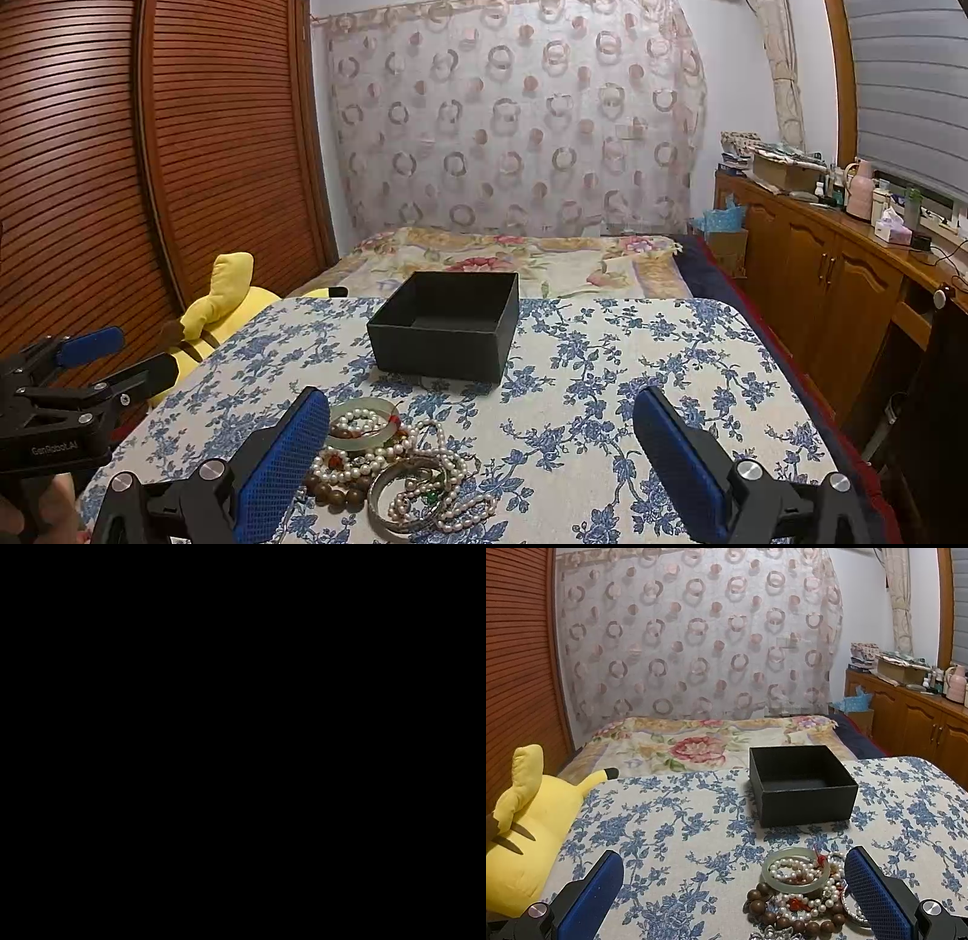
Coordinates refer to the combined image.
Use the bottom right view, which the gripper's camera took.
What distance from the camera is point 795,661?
2186 mm

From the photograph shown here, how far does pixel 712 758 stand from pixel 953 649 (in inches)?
76.40

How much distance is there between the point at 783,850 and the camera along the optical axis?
28.6 cm

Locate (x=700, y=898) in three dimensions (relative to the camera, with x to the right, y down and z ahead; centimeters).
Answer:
(-2.7, 15.3, 24.4)

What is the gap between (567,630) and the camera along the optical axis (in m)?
1.837

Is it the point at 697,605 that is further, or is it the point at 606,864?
the point at 697,605

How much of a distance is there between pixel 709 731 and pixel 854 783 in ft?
3.826

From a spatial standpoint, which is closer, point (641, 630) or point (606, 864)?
point (606, 864)

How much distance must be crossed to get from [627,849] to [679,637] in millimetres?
1987

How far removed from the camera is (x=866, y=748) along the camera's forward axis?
4.018 feet

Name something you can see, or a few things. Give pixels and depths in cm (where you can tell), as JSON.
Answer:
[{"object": "blue-flowered tablecloth", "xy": [668, 872], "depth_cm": 27.6}, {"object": "pale green jade bangle", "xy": [796, 871]}, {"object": "yellow plush toy", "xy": [515, 850], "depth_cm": 39.3}, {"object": "bed", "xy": [708, 742], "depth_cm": 133.5}, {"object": "wooden cabinet", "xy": [941, 728], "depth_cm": 123.9}]

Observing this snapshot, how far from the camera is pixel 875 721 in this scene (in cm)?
190.8

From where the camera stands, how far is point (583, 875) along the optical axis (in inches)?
10.48

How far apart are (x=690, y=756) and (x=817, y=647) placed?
1586mm

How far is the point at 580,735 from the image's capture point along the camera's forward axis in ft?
7.167

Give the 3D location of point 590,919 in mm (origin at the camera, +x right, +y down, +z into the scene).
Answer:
(-46, 57, 69)

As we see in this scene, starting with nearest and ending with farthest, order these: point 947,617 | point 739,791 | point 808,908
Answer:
point 808,908, point 739,791, point 947,617

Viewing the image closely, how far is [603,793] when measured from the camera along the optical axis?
0.426m
